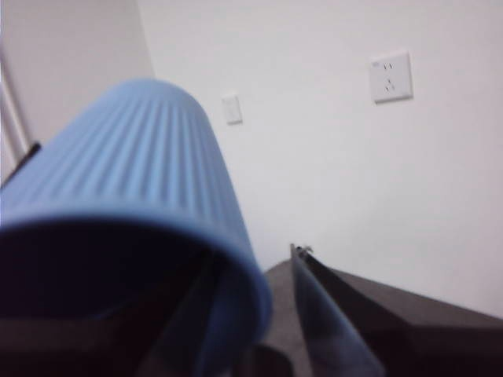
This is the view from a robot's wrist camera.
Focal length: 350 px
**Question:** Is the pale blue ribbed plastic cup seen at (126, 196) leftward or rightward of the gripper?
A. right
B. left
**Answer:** B

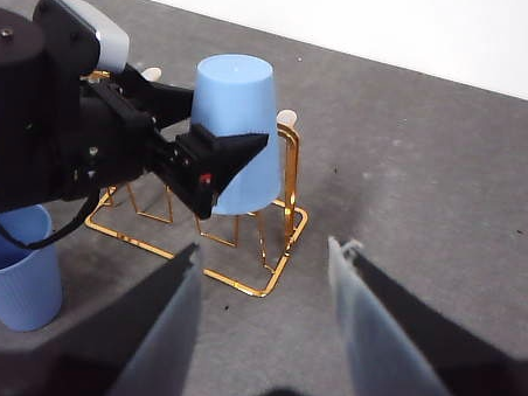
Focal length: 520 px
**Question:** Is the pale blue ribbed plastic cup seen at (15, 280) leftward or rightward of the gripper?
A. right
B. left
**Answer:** B

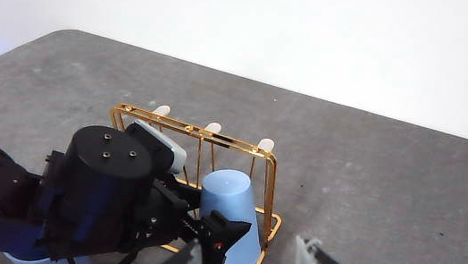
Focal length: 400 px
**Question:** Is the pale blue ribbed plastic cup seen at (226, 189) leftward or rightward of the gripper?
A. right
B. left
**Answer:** B

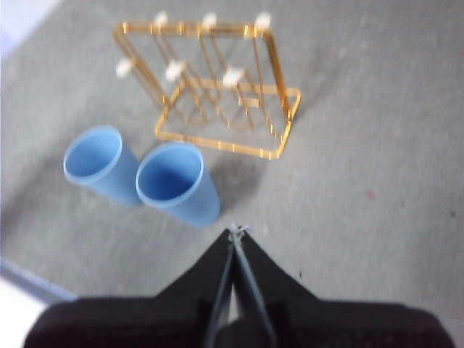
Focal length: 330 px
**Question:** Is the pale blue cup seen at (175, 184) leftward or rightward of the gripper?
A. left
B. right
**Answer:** A

